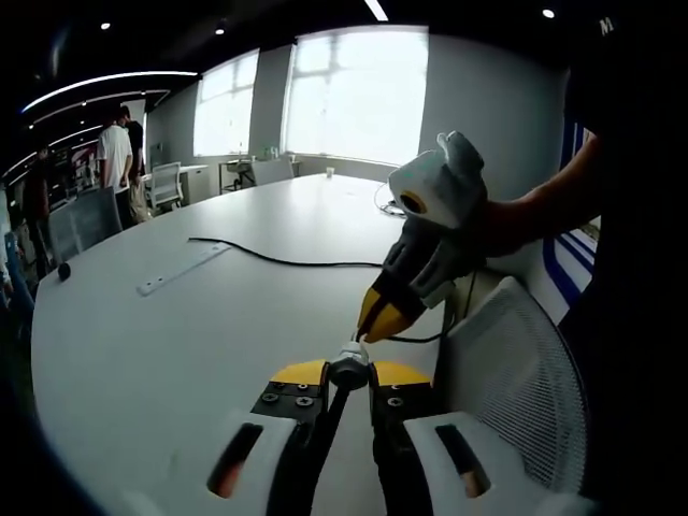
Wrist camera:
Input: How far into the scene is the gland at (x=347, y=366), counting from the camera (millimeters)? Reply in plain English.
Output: Roughly 106 mm.
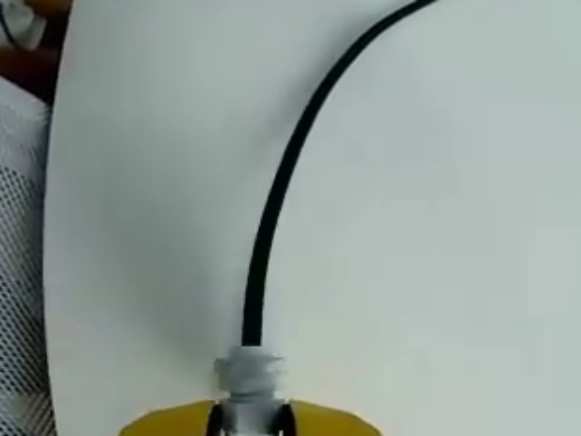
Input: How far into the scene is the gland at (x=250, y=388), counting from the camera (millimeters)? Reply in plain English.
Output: Roughly 104 mm.
